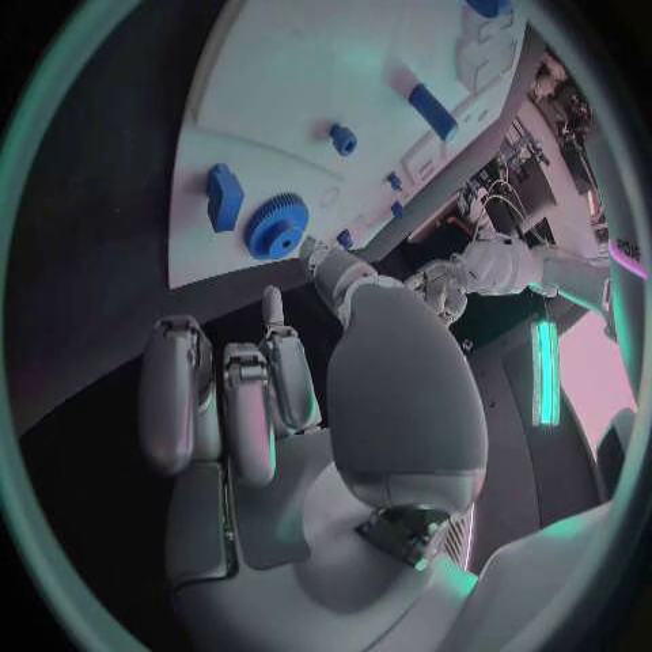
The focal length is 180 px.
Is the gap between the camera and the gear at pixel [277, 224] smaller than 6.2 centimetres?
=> No
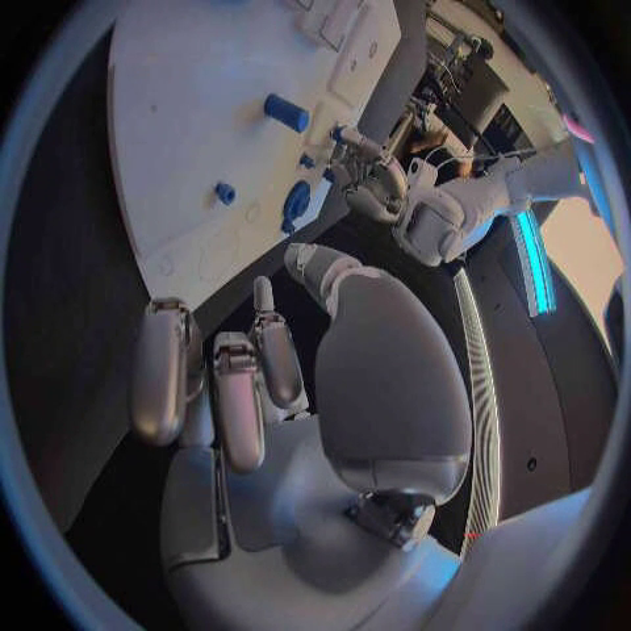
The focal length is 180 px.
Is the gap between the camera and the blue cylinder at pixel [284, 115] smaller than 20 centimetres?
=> Yes
